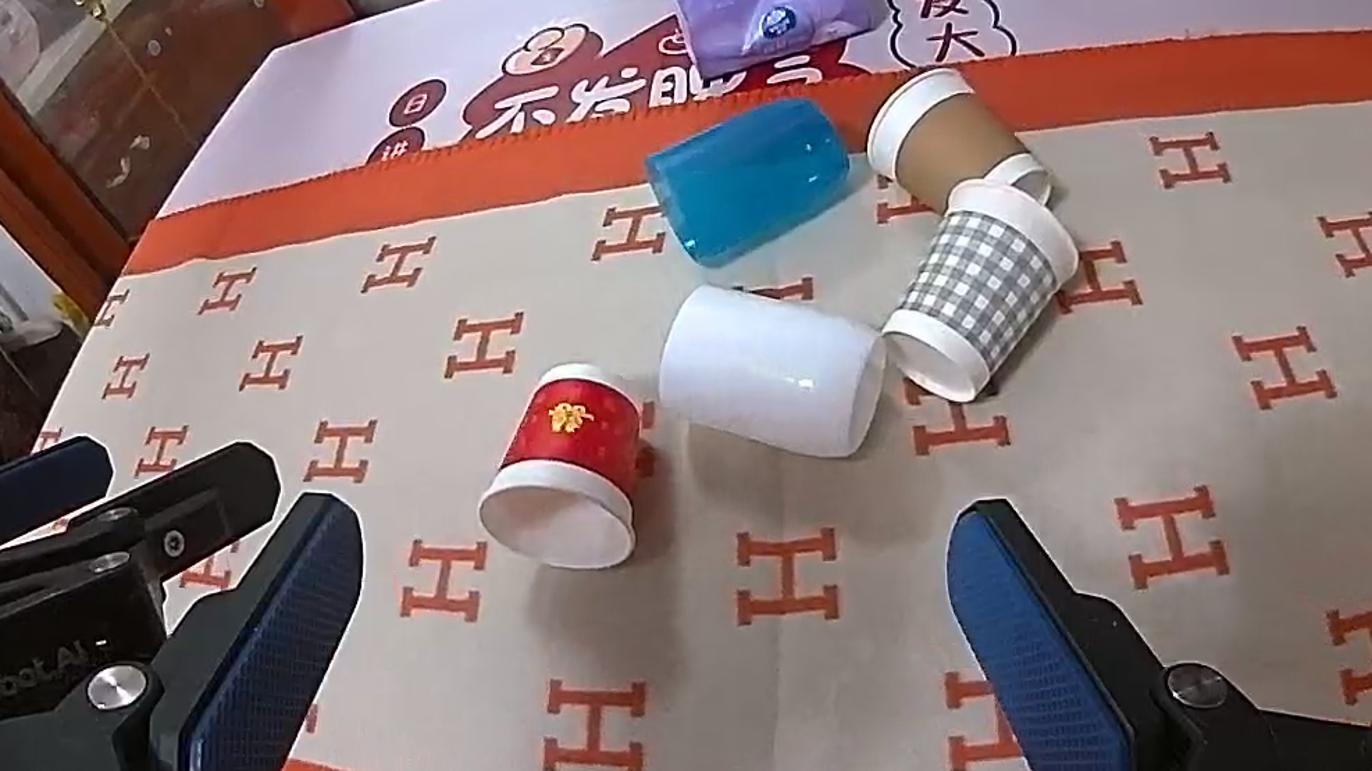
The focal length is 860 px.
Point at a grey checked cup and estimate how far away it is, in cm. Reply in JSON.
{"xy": [982, 293], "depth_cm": 36.5}
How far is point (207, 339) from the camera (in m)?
0.609
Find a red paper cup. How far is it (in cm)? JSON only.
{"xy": [565, 471], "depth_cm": 36.1}
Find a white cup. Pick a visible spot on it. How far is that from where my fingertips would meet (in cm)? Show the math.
Where the fingertips would meet: pixel (661, 528), depth ≈ 12.9 cm
White cup: pixel (770, 374), depth ≈ 37.9 cm
Forward = object depth − fingertip depth = 37.9 − 12.9 = 25.0 cm
Right of the fingertips ≈ 5.1 cm
Down from the fingertips ≈ 0.0 cm
Total distance = √(forward² + right² + down²) = √(25.0² + 5.1² + 0.0²) = 25.5 cm
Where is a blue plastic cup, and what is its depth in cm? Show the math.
Pixel: (745, 182)
Opposite edges: (668, 220), (839, 134)
Apparent size = √((839 − 668)² + (220 − 134)²) = 191 px
Real size ≈ 11.2 cm
Distance = focal length × real size / apparent size = 860 × 11.2 / 191 = 50.4 cm
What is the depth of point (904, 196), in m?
0.495
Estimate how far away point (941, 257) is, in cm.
38.2
